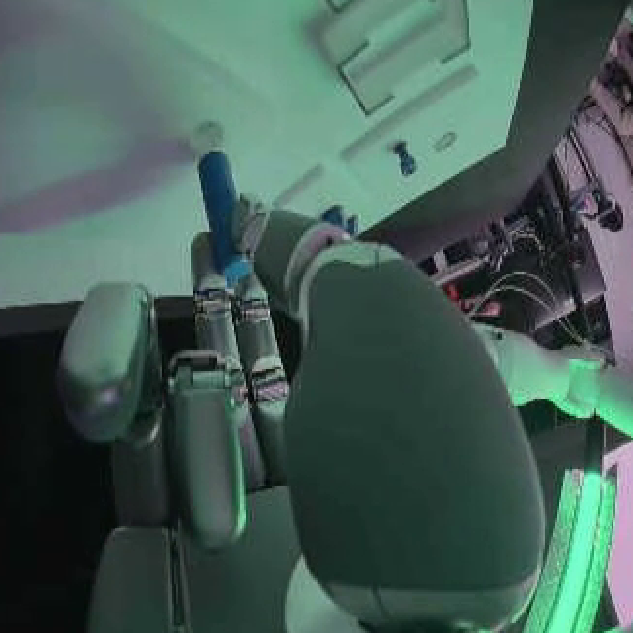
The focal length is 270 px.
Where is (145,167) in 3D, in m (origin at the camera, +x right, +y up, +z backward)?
(-0.095, 0.068, -0.121)

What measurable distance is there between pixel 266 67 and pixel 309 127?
0.052 metres

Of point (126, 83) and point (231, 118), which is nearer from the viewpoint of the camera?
point (126, 83)

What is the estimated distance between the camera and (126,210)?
13.8 centimetres

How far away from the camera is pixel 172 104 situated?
100 mm

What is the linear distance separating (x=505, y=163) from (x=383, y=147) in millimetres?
257

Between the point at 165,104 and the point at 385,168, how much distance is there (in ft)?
0.595

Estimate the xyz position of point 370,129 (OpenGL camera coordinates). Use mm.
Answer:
(39, 109, -174)

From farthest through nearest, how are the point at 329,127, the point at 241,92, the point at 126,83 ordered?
the point at 329,127
the point at 241,92
the point at 126,83

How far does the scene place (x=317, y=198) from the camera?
0.745 feet

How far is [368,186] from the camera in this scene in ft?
0.787

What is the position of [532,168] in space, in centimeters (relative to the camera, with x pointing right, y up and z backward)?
(38.3, 21.3, -35.2)

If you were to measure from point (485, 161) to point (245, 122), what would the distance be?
0.307 metres

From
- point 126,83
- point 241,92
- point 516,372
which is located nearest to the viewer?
point 126,83

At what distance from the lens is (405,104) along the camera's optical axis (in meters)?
0.158

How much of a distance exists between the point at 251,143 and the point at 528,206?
751 millimetres

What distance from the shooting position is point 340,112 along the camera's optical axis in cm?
15.1

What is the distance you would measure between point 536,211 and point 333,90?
2.282ft

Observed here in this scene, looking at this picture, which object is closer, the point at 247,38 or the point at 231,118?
the point at 247,38

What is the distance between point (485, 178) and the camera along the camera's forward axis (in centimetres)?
33.1

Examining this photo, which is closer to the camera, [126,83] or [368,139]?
[126,83]

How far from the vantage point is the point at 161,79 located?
86 mm

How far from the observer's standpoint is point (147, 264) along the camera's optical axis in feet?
0.671
